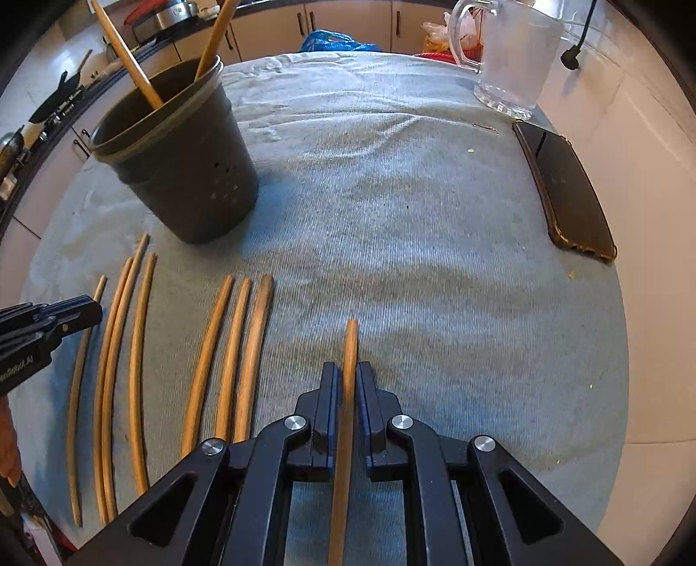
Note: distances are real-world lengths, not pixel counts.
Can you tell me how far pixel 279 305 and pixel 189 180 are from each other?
8.4 centimetres

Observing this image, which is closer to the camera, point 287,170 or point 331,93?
point 287,170

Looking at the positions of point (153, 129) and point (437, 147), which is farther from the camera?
point (437, 147)

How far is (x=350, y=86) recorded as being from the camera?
0.220 metres

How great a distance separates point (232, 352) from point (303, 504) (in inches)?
3.46

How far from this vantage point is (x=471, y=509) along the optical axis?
4.8cm

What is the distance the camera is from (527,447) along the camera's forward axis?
104mm

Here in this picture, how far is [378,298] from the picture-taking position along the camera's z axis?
139mm

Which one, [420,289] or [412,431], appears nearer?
[412,431]

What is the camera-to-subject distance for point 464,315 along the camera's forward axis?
13.3 cm

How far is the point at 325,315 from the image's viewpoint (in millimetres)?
138

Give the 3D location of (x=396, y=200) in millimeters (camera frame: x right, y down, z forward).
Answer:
(34, -64, 161)

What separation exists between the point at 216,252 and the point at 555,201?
25.5 centimetres

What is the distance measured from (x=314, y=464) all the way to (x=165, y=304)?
141 millimetres

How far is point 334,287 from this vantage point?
0.142 meters

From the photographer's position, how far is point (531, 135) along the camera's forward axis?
0.595ft

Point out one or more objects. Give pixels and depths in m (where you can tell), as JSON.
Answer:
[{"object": "glass mug", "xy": [513, 61]}, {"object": "pale blue towel", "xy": [413, 218], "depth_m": 0.155}, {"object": "dark phone", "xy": [566, 192]}, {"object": "thin wooden chopstick", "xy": [347, 392], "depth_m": 0.117}]

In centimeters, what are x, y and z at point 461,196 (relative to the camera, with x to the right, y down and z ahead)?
(8.2, -7.2, 16.1)
